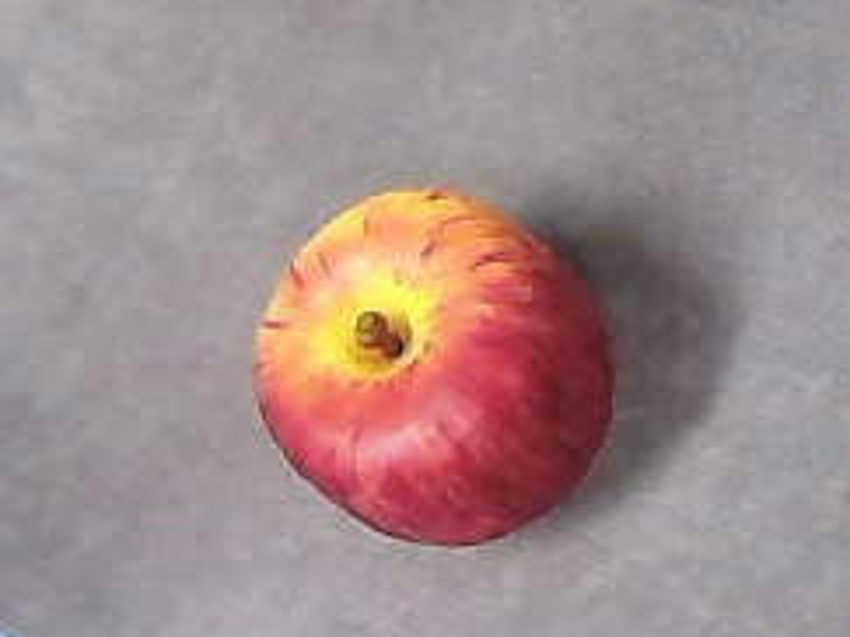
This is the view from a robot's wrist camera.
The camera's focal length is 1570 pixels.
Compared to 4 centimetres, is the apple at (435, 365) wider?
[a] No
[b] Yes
b

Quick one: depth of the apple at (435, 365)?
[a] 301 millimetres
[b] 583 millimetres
a

